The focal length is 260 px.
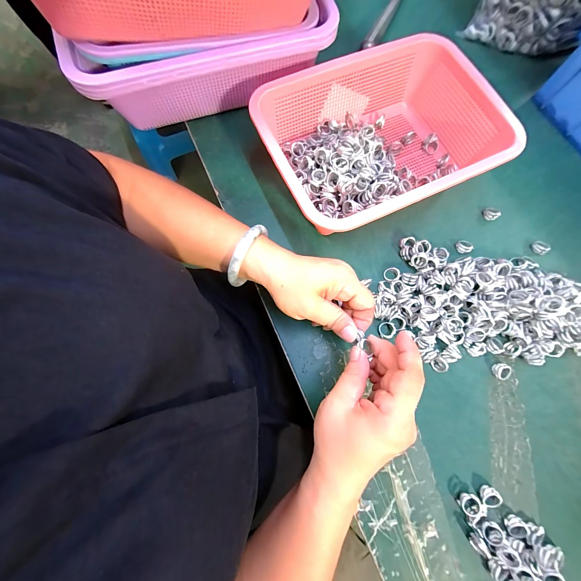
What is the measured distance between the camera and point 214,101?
325mm

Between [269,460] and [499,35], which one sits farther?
[499,35]

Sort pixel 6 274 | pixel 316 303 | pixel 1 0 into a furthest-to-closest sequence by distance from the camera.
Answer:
pixel 1 0 > pixel 316 303 > pixel 6 274

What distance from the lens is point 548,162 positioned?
0.358 meters

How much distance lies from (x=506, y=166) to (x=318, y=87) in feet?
0.927

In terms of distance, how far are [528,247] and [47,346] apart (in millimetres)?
479

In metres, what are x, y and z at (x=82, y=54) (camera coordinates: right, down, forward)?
(-0.211, -0.240, 0.259)

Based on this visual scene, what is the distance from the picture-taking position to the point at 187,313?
0.191 m

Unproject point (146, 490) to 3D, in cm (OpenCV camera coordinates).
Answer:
(-7.7, 10.7, 13.6)

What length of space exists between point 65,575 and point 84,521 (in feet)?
0.055

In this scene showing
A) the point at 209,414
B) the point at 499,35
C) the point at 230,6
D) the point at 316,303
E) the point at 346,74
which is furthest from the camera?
the point at 499,35

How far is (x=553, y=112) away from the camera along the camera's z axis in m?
0.374

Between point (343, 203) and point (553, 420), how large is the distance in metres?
0.325

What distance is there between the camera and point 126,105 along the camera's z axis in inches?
11.28

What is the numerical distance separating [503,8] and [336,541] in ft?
2.354

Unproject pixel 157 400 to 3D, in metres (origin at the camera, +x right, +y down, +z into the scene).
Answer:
(-0.085, 0.071, 0.163)

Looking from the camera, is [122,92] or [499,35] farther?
[499,35]

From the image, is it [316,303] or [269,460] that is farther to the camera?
[269,460]

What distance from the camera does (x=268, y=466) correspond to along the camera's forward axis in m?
0.322

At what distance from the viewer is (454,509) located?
250mm

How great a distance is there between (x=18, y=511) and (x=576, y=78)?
2.152ft

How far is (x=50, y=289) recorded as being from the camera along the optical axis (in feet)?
0.438

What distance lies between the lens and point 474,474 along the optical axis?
0.257 metres
